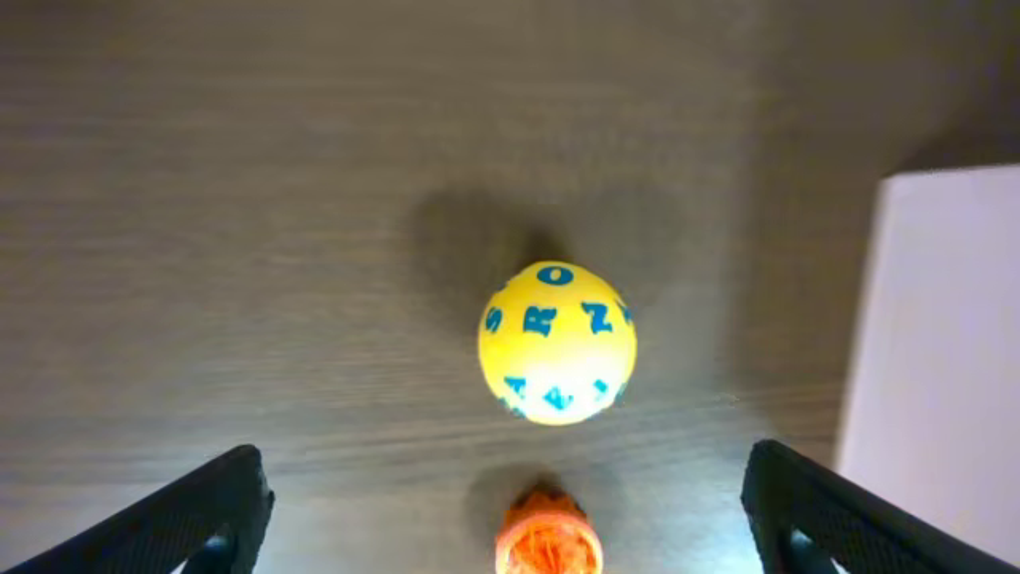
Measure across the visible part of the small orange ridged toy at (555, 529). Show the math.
Physical span ≈ 4.5 cm
Opposite edges: (501, 529), (593, 529)
Span in pixels = 593 - 501 = 92 px
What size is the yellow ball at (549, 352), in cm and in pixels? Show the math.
Physical span ≈ 6.2 cm
Opposite edges: (501, 401), (613, 289)
Span in pixels = √((613 - 501)² + (401 - 289)²) = 158 px
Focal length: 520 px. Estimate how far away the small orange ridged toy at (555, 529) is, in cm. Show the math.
Depth = focal length × physical span / span in pixels = 520 × 4.5 / 92 = 25.4 cm
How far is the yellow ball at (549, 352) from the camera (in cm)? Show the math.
Depth = focal length × physical span / span in pixels = 520 × 6.2 / 158 = 20.4 cm
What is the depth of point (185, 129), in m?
0.232
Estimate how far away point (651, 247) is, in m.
0.252
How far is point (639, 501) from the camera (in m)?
0.272
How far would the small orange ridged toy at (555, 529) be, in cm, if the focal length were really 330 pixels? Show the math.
Depth = focal length × physical span / span in pixels = 330 × 4.5 / 92 = 16.1 cm
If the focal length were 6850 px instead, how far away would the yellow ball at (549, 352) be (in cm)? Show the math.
Depth = focal length × physical span / span in pixels = 6850 × 6.2 / 158 = 268.8 cm
